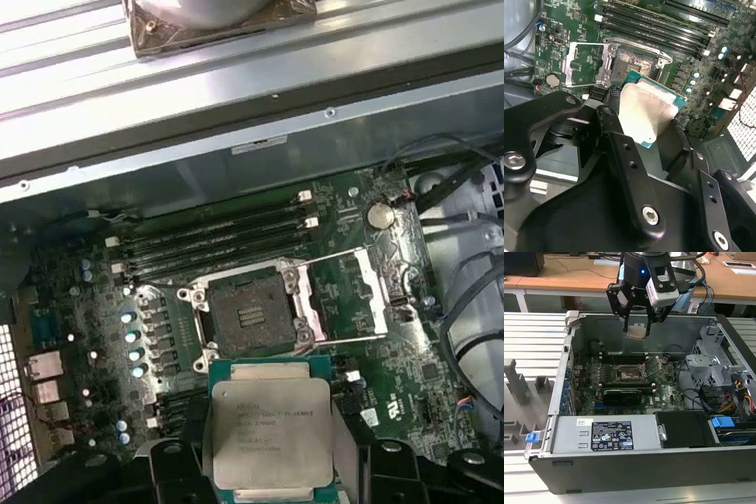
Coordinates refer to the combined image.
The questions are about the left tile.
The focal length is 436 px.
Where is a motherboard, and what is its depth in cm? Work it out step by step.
Location: (396, 393)
Edge pixels: (35, 382), (439, 309)
Size in the image = √((439 - 35)² + (382 - 309)²) = 411 px
Real size ≈ 29.9 cm
Distance from the camera = focal length × real size / size in the image = 436 × 29.9 / 411 = 31.7 cm
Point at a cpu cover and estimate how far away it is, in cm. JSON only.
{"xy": [346, 294], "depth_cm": 33.0}
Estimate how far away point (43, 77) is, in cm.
37.3
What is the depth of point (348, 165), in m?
0.33
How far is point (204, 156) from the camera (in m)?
0.23
